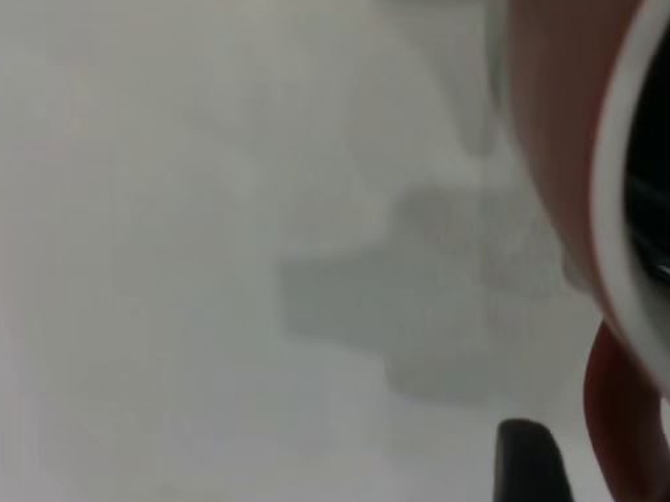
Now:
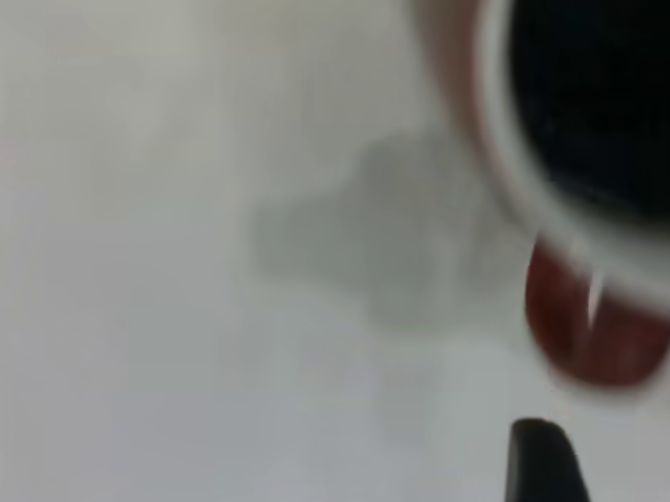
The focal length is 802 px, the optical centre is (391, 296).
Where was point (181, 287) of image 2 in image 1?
out of view
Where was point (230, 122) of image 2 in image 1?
out of view
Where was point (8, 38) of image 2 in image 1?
out of view
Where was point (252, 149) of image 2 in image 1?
out of view
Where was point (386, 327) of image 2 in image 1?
out of view
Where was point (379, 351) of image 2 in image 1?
out of view
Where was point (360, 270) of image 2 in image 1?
out of view
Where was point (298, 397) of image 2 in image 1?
out of view
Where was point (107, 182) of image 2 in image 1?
out of view
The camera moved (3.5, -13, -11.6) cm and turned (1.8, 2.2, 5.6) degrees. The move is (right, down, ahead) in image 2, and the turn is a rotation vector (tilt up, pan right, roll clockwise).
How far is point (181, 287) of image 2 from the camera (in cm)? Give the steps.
In image 1: out of view, so can't triangulate
Depth ≈ 25.2 cm
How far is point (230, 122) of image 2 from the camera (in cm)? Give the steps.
In image 1: out of view, so can't triangulate
Depth ≈ 22.4 cm
